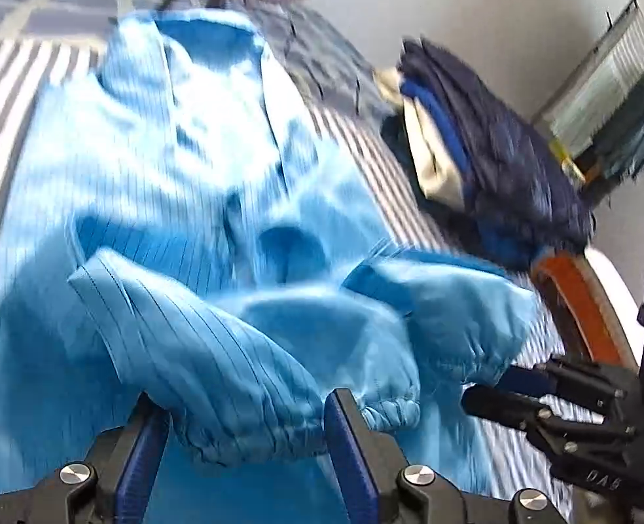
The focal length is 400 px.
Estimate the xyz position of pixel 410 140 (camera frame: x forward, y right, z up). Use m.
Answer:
(0.570, 0.136, 0.179)

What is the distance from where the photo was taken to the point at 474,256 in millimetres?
581

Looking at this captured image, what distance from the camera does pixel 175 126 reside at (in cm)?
33.3

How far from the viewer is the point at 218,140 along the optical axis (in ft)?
1.171

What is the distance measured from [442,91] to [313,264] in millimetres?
382

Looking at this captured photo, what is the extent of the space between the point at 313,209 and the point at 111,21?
481 millimetres

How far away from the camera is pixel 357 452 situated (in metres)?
0.094

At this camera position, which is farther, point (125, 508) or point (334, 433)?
point (334, 433)

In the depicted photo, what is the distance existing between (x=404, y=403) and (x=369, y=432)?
0.198 feet

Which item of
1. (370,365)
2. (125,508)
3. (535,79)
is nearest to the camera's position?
(125,508)

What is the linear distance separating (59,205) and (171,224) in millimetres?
79

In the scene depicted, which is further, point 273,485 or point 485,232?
point 485,232

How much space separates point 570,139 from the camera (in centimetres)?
211.6

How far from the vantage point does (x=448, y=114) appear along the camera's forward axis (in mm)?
518

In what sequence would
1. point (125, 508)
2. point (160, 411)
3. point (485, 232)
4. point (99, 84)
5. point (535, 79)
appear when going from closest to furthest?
point (125, 508) < point (160, 411) < point (99, 84) < point (485, 232) < point (535, 79)

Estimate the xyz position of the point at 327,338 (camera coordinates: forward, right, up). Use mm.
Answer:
(154, 3, -29)

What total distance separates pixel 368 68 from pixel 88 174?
1.101 metres

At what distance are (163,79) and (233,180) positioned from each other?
0.145 m

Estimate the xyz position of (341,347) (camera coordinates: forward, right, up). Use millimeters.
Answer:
(155, 8, -33)

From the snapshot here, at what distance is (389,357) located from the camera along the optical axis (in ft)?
0.524

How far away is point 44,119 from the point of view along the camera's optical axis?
25.3cm

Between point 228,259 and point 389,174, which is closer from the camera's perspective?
point 228,259

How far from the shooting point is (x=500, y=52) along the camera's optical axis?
1788 mm
